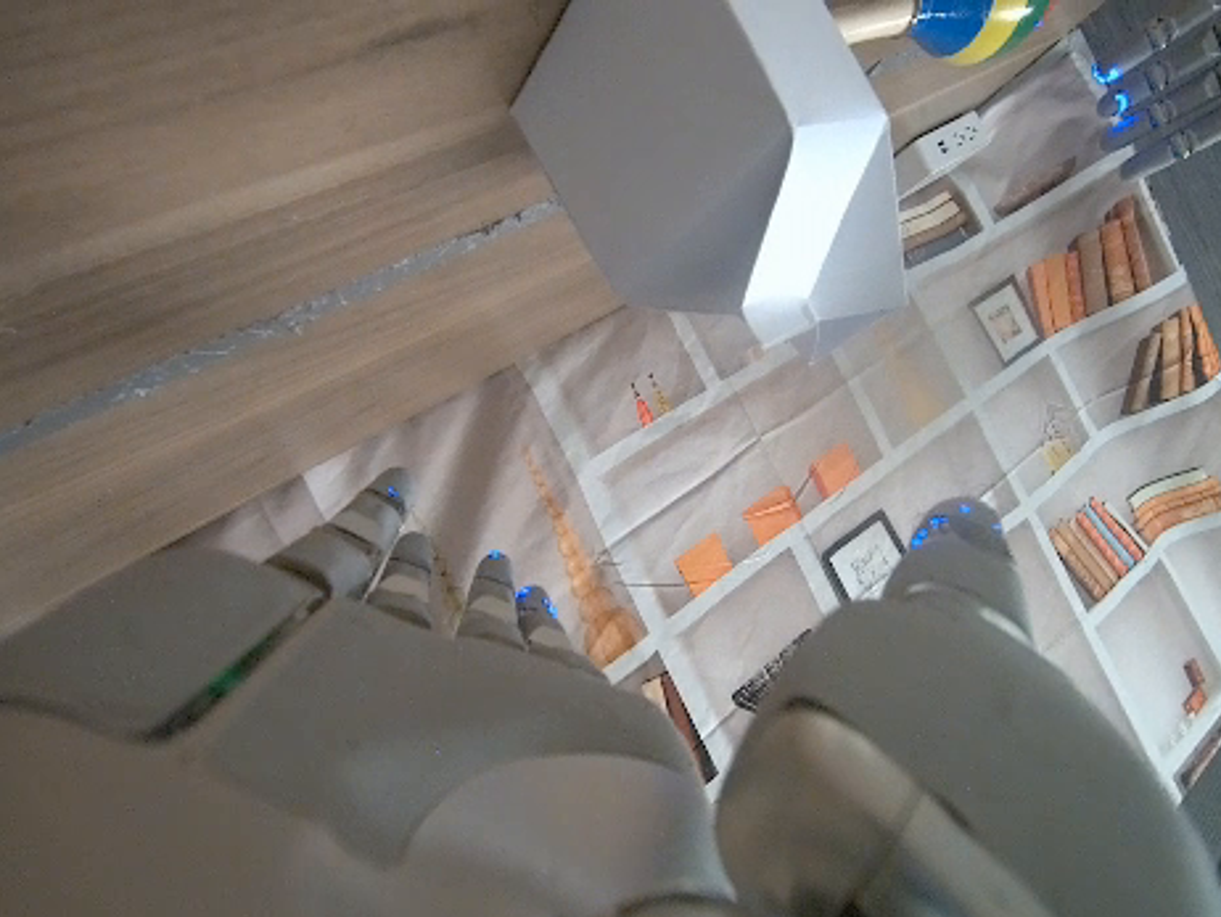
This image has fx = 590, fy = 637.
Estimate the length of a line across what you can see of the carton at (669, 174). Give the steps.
Real size ≈ 11.9 cm
Opposite edges: (548, 174), (894, 174)
Apparent size = 894 − 548 = 346 px
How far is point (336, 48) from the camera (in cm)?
15.0
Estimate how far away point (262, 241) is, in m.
0.198
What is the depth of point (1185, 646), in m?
0.768
